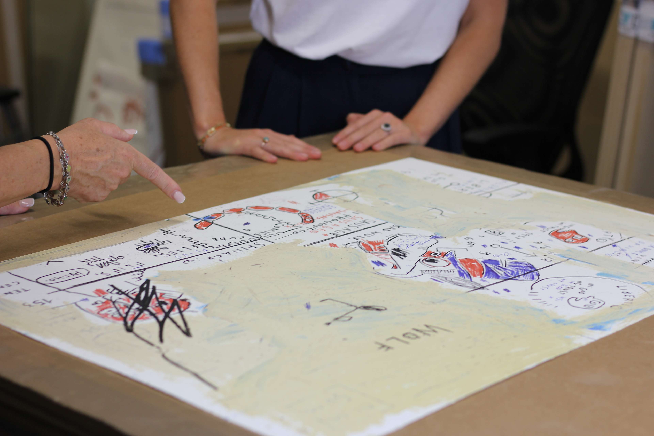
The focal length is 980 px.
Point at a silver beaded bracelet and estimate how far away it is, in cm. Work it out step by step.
Pixel: (64, 175)
Edges: (56, 134), (58, 205)
Size in the image = sqrt((58 - 56)^2 + (205 - 134)^2) = 71 px
Physical size: about 7.6 cm
Distance from the camera = focal length * physical size / size in the image = 980 * 7.6 / 71 = 104.9 cm
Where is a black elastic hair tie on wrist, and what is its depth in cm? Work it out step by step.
Pixel: (50, 163)
Edges: (44, 138), (50, 189)
Size in the image = sqrt((50 - 44)^2 + (189 - 138)^2) = 51 px
Physical size: about 5.4 cm
Distance from the camera = focal length * physical size / size in the image = 980 * 5.4 / 51 = 103.8 cm
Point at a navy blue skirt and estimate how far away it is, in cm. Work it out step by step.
Pixel: (330, 94)
Edges: (244, 86), (458, 112)
Size in the image = sqrt((458 - 244)^2 + (112 - 86)^2) = 216 px
Physical size: about 33.7 cm
Distance from the camera = focal length * physical size / size in the image = 980 * 33.7 / 216 = 152.9 cm
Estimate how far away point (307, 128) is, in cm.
154.9
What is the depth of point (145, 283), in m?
0.950
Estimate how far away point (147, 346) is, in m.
0.853
